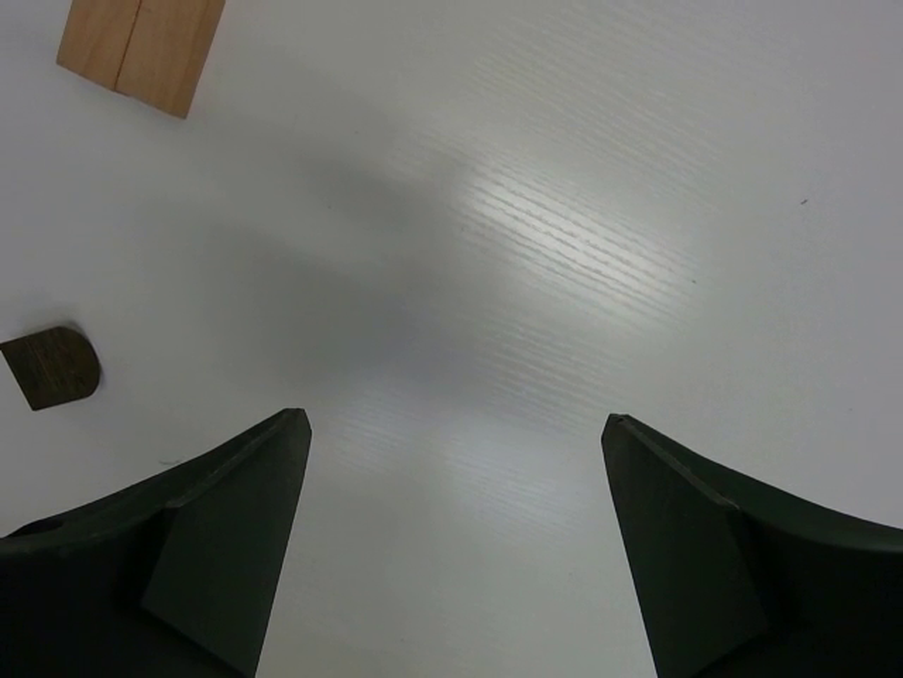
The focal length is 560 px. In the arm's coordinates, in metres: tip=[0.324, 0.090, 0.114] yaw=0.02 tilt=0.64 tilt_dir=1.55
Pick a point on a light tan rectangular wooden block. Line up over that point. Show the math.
Light tan rectangular wooden block: pixel (174, 31)
Where the gripper would land: (447, 332)
Error right in the picture ≈ -0.111 m
Error up in the picture ≈ 0.131 m
Picture right, in the arm's axes = (cos(yaw), sin(yaw)) = (cos(0.02), sin(0.02)) = (1.000, 0.020)
Picture up, in the arm's axes = (-sin(yaw), cos(yaw)) = (-0.020, 1.000)
Move = error right * picture right + error up * picture up = -0.111 * (1.000, 0.020) + 0.131 * (-0.020, 1.000) = (-0.114, 0.129) m
New position = tip + move = (0.324, 0.090) + (-0.114, 0.129) = (0.210, 0.219) m
Length of the move = sqrt((-0.114)^2 + 0.129^2) = 0.172 m
Already lined up (within 0.02 m)? 0.172 >= 0.02, so no
